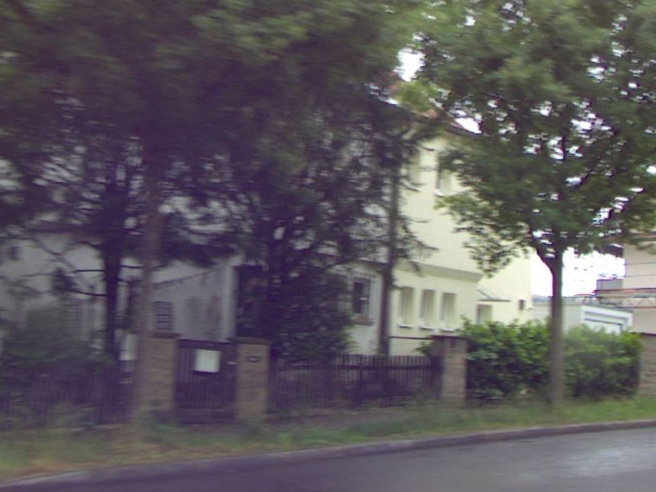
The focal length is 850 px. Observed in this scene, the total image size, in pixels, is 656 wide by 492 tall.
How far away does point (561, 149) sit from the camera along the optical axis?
44.7 feet

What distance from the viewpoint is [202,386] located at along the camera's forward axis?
13.1m

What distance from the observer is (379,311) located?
17.4 meters

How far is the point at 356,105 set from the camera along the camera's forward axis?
12630 millimetres

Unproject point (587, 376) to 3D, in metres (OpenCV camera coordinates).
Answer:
(5.50, 2.74, 19.41)

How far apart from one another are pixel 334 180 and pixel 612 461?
5.40 metres

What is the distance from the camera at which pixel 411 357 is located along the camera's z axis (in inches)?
629

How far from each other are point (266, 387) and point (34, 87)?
7713mm

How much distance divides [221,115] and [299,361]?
6.98 meters

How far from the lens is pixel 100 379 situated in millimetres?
11925

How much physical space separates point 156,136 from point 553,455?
5.08 m

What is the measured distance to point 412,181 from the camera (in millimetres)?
14971

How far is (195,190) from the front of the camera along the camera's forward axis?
10598 mm

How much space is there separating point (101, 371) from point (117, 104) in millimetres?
5895

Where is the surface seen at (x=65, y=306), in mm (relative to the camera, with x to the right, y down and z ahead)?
(-4376, 963, 13656)

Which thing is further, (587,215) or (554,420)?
(587,215)

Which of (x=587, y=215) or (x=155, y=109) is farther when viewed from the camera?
(x=587, y=215)

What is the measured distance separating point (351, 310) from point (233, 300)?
2.38 meters

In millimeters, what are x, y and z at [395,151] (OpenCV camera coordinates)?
(869, -1226, 11959)

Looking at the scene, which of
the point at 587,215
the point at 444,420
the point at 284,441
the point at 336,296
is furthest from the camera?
the point at 336,296

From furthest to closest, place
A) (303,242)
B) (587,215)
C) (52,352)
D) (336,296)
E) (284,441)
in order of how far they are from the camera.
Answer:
1. (336,296)
2. (303,242)
3. (52,352)
4. (587,215)
5. (284,441)

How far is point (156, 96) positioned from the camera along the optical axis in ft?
26.0

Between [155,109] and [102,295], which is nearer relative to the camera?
[155,109]
